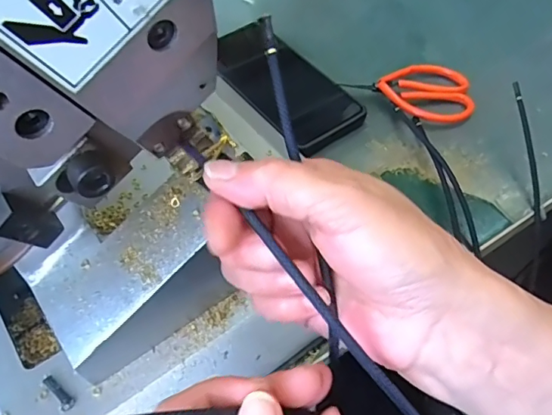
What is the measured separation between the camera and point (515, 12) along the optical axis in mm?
521

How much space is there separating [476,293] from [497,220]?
22.1 cm

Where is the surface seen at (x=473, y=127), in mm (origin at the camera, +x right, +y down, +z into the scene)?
(170, -68, 427)

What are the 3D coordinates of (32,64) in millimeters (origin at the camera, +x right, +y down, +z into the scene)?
(-66, -39, 135)

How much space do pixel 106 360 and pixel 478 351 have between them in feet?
0.655

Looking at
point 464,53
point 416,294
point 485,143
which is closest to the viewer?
point 416,294

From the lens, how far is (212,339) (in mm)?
289

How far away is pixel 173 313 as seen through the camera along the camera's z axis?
0.295 meters

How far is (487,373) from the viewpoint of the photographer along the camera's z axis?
0.603ft

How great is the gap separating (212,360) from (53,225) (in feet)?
0.432

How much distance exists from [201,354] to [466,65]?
36.8 cm

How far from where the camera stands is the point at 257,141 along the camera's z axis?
1.255ft

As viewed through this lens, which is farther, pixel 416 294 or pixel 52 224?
pixel 52 224

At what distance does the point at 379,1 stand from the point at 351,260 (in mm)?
454

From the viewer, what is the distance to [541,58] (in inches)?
18.83

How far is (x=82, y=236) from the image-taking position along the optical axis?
0.271 metres

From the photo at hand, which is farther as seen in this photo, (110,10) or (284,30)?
(284,30)

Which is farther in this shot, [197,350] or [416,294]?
[197,350]

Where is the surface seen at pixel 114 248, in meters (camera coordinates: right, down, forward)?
(-0.085, 0.021, 0.261)

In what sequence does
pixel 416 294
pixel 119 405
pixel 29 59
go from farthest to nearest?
pixel 119 405 → pixel 416 294 → pixel 29 59

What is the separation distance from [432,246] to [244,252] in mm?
68

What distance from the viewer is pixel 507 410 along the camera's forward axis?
0.193 metres

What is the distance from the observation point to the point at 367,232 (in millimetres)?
171
